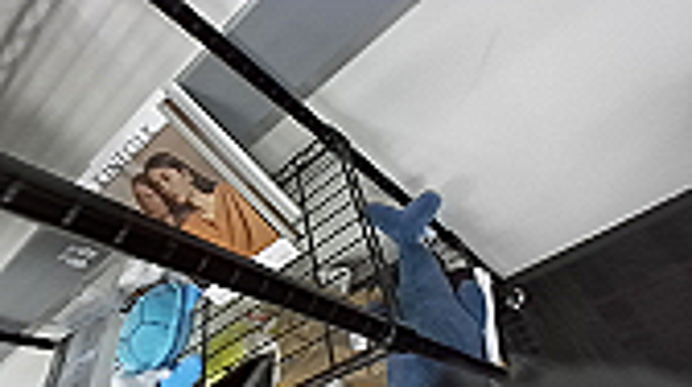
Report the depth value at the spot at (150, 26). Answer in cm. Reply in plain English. The spot at (150, 26) appears at a camera distance of 44.4 cm.
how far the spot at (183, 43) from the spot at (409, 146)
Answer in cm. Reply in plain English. The distance of the spot at (183, 43) from the spot at (409, 146) is about 38.1 cm.
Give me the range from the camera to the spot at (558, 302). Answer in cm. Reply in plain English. In this image, the depth of the spot at (558, 302) is roughly 114.6 cm.
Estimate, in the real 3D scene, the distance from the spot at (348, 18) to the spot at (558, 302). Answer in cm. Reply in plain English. Measured point to point, the spot at (348, 18) and the spot at (558, 302) are 114.0 cm apart.
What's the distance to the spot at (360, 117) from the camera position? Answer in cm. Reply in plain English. The spot at (360, 117) has a depth from the camera of 56.2 cm.
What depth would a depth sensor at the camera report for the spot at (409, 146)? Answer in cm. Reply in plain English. The photo places the spot at (409, 146) at a depth of 62.7 cm.
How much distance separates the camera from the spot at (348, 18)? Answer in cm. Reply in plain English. In this image, the depth of the spot at (348, 18) is roughly 43.9 cm.
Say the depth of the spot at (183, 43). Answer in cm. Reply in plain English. The spot at (183, 43) is at a depth of 46.1 cm.
